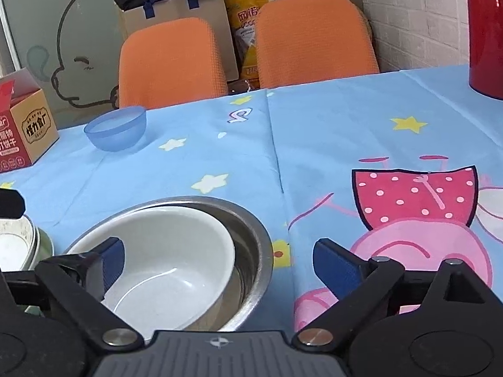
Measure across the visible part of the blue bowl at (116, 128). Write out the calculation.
Physical size ~ 8.8 cm
Opposite edges: (89, 139), (146, 121)
Size in pixels = sqrt((146 - 89)**2 + (139 - 121)**2) = 60 px
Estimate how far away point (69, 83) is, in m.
1.65
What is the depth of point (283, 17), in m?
0.95
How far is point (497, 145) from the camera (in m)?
0.27
